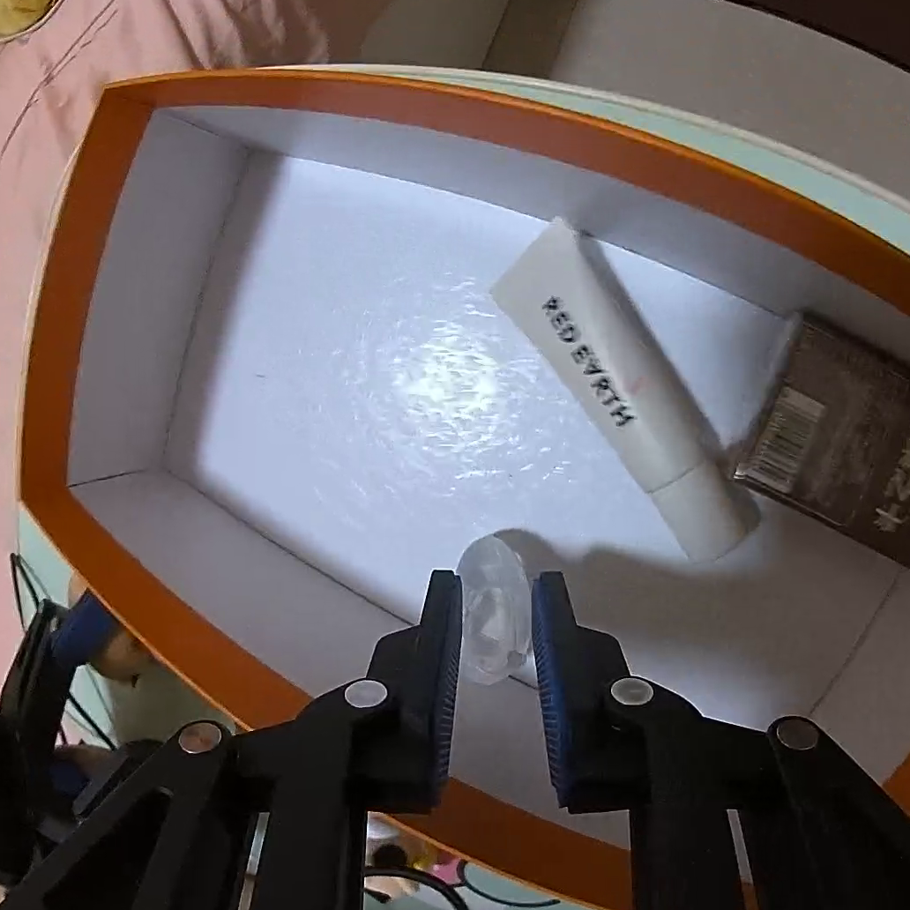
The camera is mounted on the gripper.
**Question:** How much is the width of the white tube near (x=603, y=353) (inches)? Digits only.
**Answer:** 1.0

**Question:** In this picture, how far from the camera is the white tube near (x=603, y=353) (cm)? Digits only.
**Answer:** 13.0

